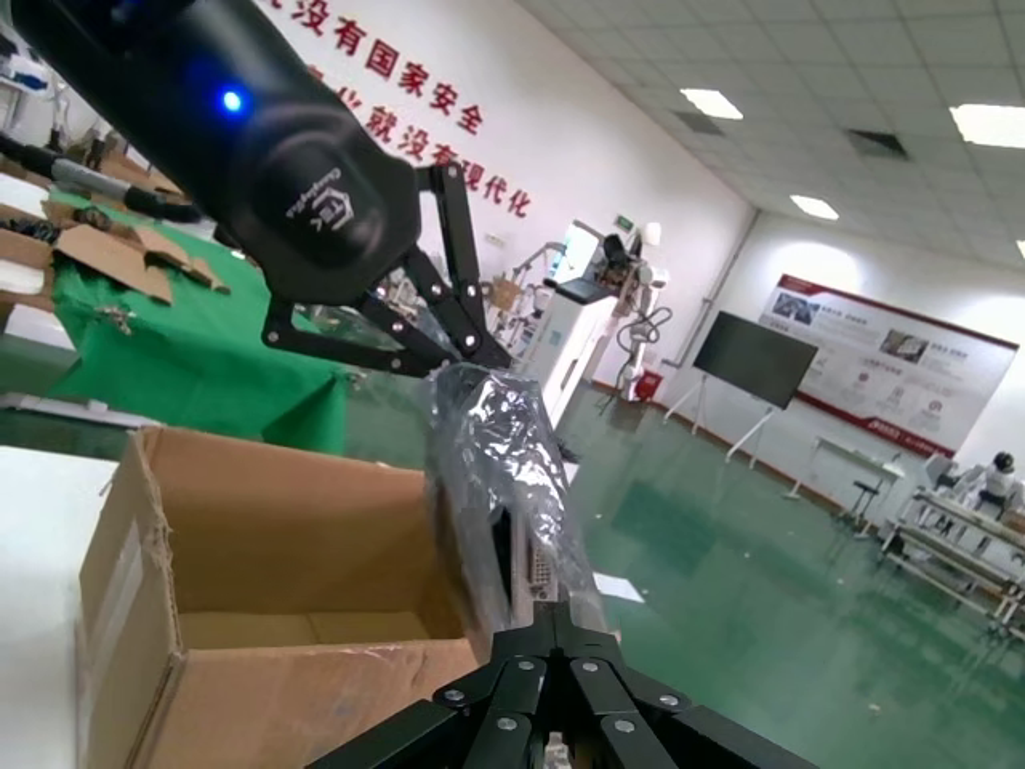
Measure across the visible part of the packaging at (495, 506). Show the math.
Actual size ≈ 4.6 cm
Opposite edges: (434, 524), (566, 487)
Apparent size = sqrt((566 - 434)^2 + (524 - 487)^2) = 137 px
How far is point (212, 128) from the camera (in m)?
0.225
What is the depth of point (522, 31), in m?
5.988
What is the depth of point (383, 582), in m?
0.628
